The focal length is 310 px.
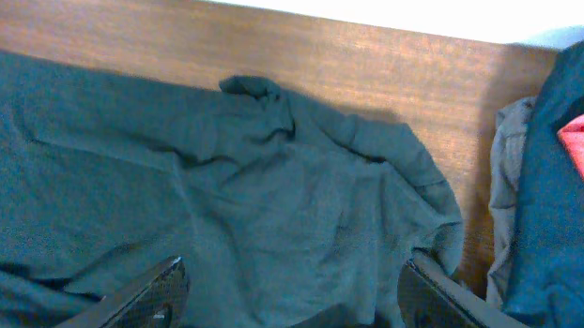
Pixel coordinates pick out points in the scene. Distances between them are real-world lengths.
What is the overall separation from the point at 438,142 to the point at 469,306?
0.282 metres

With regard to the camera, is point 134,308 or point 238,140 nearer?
point 134,308

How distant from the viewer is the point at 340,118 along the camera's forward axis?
0.311 meters

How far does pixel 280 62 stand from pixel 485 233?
281 mm

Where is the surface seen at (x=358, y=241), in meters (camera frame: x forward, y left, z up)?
(0.298, -0.065, -0.076)

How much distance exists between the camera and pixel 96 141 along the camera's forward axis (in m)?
0.355

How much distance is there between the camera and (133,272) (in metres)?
0.317

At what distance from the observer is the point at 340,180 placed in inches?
11.89

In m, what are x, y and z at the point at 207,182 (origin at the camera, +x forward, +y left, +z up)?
(0.324, 0.089, -0.019)

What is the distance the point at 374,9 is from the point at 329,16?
0.053 m

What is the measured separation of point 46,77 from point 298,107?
0.335m

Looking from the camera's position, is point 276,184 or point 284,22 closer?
point 276,184

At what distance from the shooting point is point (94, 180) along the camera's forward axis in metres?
0.346

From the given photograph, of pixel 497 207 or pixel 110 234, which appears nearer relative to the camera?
pixel 497 207

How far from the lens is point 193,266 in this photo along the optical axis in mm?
315

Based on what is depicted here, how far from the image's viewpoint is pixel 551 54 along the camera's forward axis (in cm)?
32.0

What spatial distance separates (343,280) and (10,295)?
0.347 metres

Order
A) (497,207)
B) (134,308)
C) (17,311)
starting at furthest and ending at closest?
(17,311) → (497,207) → (134,308)

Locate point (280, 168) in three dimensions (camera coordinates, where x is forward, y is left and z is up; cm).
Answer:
(31.4, 1.2, -0.4)

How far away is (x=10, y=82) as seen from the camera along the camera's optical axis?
0.392m

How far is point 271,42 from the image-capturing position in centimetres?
36.2

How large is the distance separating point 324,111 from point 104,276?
0.948 ft

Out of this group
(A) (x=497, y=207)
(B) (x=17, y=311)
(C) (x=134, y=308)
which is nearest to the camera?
(C) (x=134, y=308)
